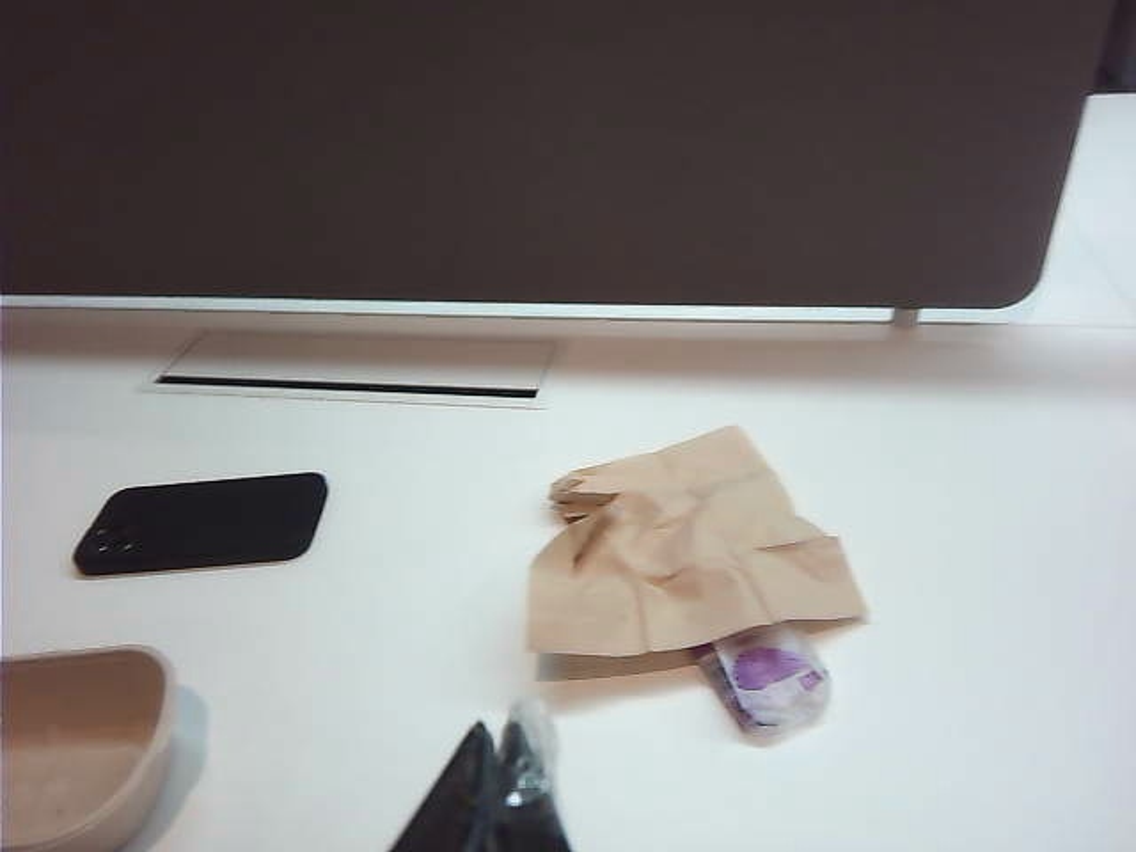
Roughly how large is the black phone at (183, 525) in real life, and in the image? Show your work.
Real size: about 16.8 cm
Opposite edges: (85, 533), (320, 514)
Apparent size = sqrt((320 - 85)^2 + (533 - 514)^2) = 236 px
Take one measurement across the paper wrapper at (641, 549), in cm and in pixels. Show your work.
Real size: about 17.6 cm
Opposite edges: (532, 570), (802, 520)
Apparent size = sqrt((802 - 532)^2 + (570 - 520)^2) = 275 px
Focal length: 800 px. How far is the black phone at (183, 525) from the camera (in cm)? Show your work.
Depth = focal length * real size / apparent size = 800 * 16.8 / 236 = 56.9 cm
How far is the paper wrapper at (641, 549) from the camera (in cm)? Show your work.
Depth = focal length * real size / apparent size = 800 * 17.6 / 275 = 51.2 cm
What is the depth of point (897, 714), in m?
0.43
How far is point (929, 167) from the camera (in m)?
0.63
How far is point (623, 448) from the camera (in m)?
0.63
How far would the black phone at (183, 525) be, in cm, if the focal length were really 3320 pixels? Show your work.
Depth = focal length * real size / apparent size = 3320 * 16.8 / 236 = 236.3 cm
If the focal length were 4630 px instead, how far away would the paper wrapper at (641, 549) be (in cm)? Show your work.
Depth = focal length * real size / apparent size = 4630 * 17.6 / 275 = 296.3 cm
